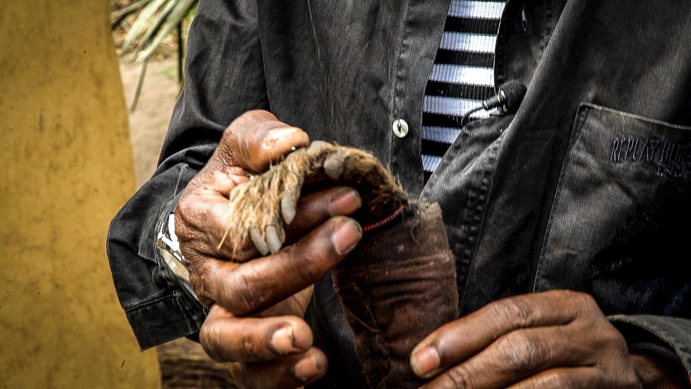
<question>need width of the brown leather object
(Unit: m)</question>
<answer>0.076</answer>
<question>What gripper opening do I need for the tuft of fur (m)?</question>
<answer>0.049</answer>
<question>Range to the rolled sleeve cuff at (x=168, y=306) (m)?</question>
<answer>0.635</answer>
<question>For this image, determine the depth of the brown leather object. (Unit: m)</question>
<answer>0.525</answer>
